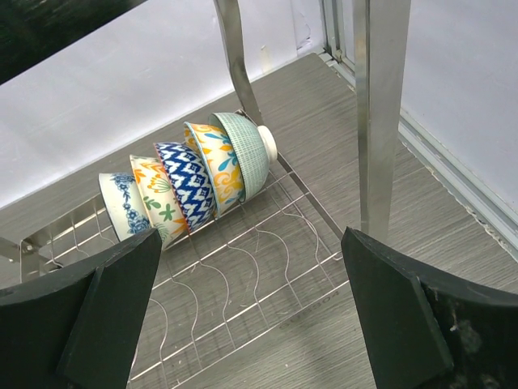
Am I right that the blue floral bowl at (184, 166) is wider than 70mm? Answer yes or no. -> No
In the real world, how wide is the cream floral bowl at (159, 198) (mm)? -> 32mm
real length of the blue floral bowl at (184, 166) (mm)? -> 96mm
